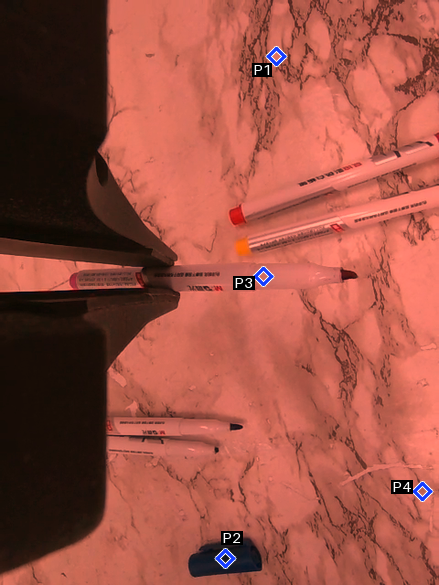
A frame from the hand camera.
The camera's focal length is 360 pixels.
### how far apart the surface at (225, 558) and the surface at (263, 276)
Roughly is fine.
17 centimetres

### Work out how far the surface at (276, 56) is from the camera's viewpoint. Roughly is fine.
19 centimetres

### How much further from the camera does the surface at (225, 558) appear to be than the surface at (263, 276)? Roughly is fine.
8 centimetres

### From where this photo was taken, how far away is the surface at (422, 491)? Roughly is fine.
17 centimetres

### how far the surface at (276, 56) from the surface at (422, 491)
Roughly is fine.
23 centimetres

